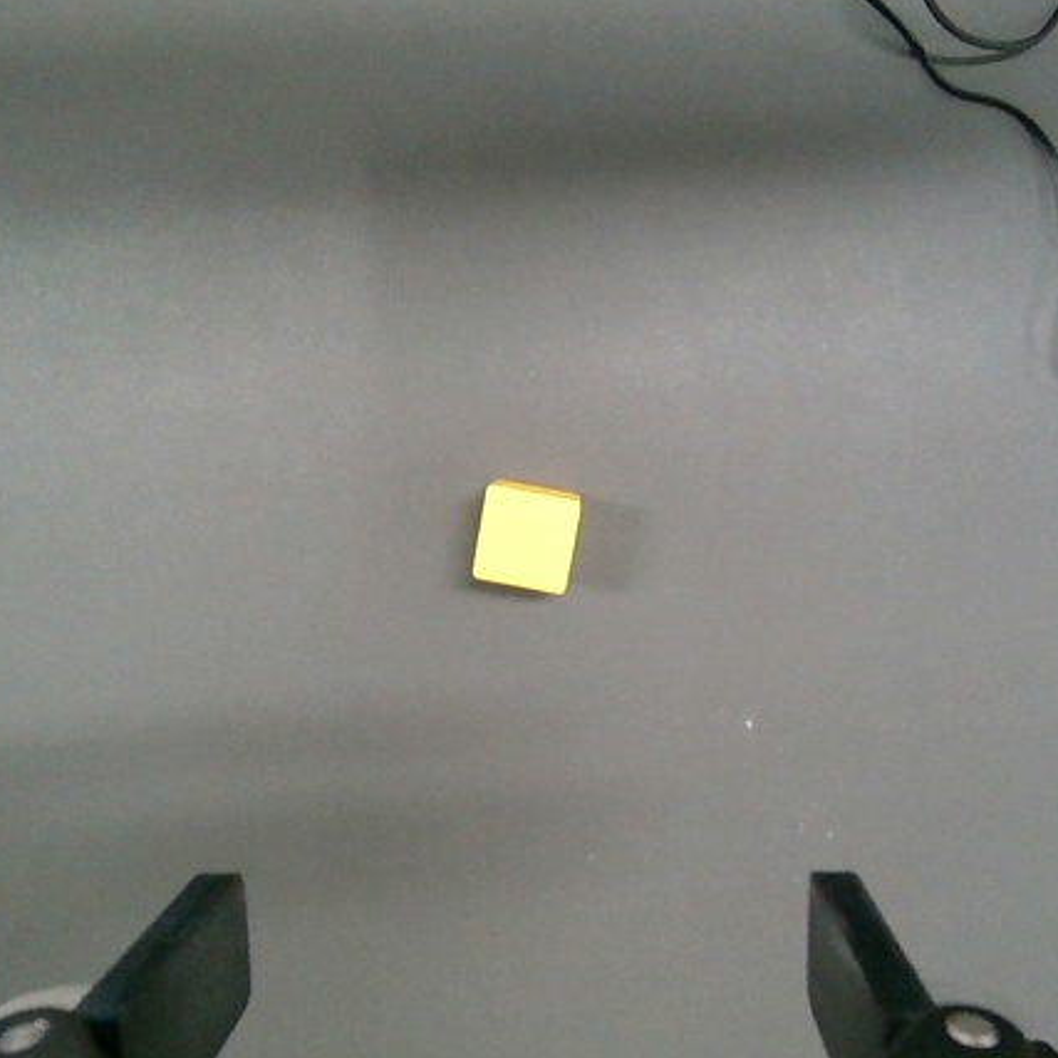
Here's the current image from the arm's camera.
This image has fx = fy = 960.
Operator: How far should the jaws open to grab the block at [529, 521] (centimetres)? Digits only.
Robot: 5.1
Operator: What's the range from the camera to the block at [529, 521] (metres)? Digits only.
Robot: 0.503
